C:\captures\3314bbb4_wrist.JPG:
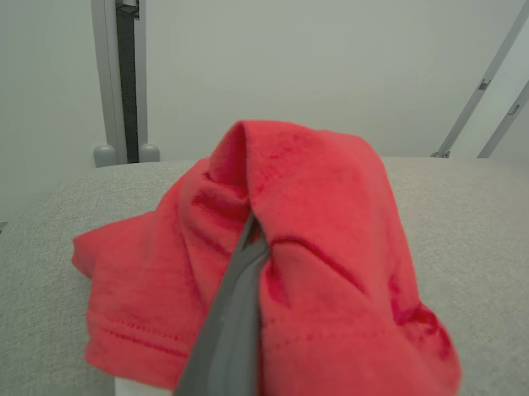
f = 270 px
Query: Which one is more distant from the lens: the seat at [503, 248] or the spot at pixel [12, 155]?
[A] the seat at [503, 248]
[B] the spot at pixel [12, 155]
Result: B
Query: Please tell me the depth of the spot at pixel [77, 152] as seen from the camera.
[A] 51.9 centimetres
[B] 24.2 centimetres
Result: A
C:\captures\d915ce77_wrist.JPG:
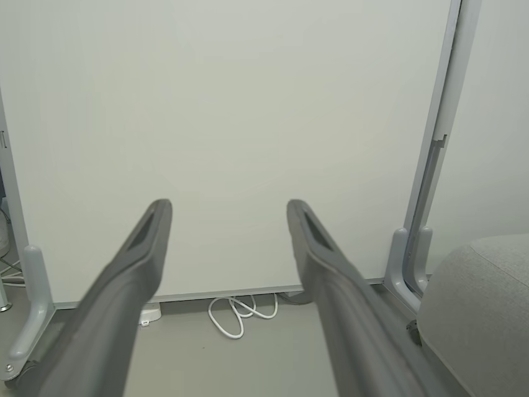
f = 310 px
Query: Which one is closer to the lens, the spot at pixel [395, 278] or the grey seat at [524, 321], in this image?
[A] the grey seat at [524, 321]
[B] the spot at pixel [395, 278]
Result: A
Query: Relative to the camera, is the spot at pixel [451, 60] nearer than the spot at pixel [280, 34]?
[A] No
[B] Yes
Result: A
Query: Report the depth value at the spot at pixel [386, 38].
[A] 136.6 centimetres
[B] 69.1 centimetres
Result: B
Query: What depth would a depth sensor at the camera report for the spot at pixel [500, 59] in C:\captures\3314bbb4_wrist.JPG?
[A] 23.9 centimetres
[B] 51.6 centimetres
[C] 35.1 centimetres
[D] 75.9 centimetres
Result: D
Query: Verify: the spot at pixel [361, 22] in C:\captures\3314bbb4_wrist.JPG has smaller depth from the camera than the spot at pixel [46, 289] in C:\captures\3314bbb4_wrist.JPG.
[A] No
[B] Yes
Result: A
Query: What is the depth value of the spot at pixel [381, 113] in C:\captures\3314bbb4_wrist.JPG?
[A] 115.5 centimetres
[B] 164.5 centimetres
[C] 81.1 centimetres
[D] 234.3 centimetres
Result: C
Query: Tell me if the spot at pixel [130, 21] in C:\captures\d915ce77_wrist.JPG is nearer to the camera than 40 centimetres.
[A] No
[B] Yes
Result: A
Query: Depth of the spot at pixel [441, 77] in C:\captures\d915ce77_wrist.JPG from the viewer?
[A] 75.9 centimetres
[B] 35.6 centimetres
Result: A
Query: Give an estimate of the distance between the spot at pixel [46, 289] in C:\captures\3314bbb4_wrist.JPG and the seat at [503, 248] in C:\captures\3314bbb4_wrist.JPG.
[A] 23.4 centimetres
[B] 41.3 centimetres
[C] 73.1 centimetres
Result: B
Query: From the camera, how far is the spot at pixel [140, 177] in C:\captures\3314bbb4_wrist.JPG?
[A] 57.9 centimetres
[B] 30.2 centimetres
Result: B
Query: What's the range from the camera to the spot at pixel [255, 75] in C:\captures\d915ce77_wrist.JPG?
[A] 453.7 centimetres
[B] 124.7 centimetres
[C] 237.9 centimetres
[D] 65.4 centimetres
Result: D
